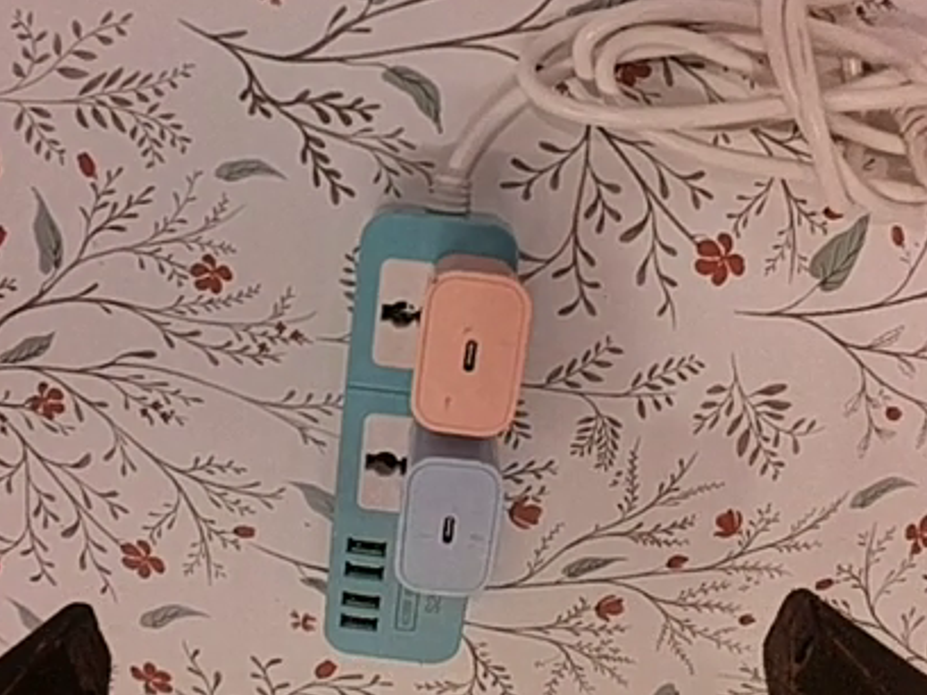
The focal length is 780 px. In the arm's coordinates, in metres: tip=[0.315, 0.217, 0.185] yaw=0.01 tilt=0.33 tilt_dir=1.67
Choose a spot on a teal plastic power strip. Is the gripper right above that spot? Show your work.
Teal plastic power strip: at (387, 621)
Going straight down, the gripper lands at: (446, 420)
Error right in the image ~ -0.022 m
Error up in the image ~ -0.089 m
Image right, in the arm's axes = (cos(yaw), sin(yaw)) = (cos(0.01), sin(0.01)) = (1.000, 0.010)
Image up, in the arm's axes = (-sin(yaw), cos(yaw)) = (-0.010, 1.000)
Move = error right * image right + error up * image up = -0.022 * (1.000, 0.010) + (-0.089) * (-0.010, 1.000) = (-0.021, -0.089) m
Goal = tip + move = (0.315, 0.217) + (-0.021, -0.089) = (0.294, 0.128) m
Distance to move = sqrt((-0.021)**2 + (-0.089)**2) = 0.091 m
Lined up (within 0.02 m)? 0.091 >= 0.02, so no
